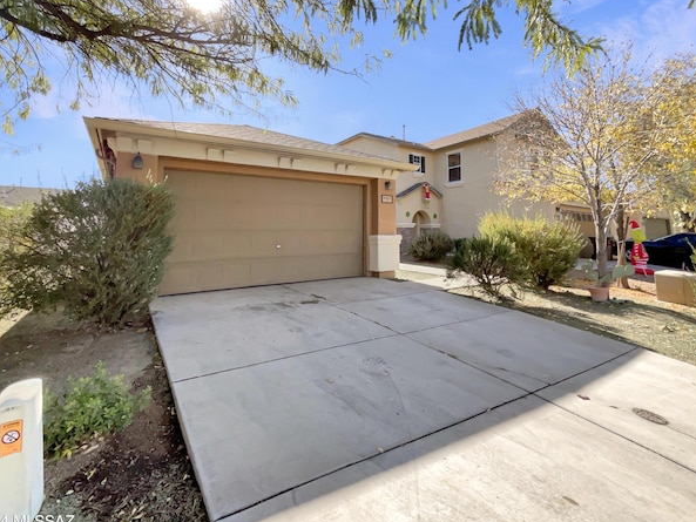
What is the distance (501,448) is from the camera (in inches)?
91.4

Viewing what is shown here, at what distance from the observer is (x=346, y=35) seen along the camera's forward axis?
4.63m

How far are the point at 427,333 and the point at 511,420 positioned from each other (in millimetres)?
2003

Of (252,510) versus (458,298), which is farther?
(458,298)

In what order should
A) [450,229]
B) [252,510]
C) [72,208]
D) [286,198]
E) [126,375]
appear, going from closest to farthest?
1. [252,510]
2. [126,375]
3. [72,208]
4. [286,198]
5. [450,229]

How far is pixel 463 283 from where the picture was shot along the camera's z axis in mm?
8509

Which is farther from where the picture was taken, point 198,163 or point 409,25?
point 198,163

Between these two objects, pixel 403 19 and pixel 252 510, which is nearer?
pixel 252 510

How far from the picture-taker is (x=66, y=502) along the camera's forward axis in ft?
5.72

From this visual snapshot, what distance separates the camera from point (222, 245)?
710 centimetres

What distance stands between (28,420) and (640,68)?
10452mm

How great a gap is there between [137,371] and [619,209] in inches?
436

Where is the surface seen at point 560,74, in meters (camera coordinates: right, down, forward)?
(4.38, -3.86, 7.30)

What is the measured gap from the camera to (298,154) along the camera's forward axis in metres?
7.52

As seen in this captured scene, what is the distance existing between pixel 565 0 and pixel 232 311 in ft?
18.9

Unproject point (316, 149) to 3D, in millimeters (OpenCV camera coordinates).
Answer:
(-729, -2517, 7753)

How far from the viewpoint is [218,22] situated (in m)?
3.99

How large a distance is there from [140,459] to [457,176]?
17088mm

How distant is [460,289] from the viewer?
26.0 ft

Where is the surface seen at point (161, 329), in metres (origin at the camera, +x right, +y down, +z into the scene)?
(-2.47, 0.90, 4.43)

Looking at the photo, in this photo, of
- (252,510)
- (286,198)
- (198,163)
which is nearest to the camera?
(252,510)

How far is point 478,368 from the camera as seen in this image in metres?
3.62

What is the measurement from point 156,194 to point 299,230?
3.84 metres
